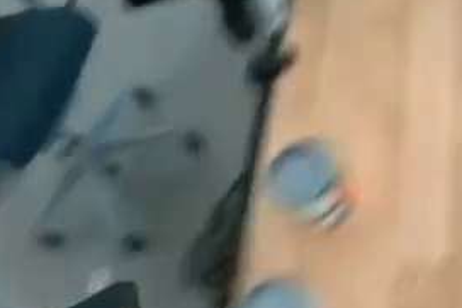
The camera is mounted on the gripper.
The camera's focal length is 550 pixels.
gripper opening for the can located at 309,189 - 5.6 centimeters
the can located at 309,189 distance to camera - 46.7 centimeters
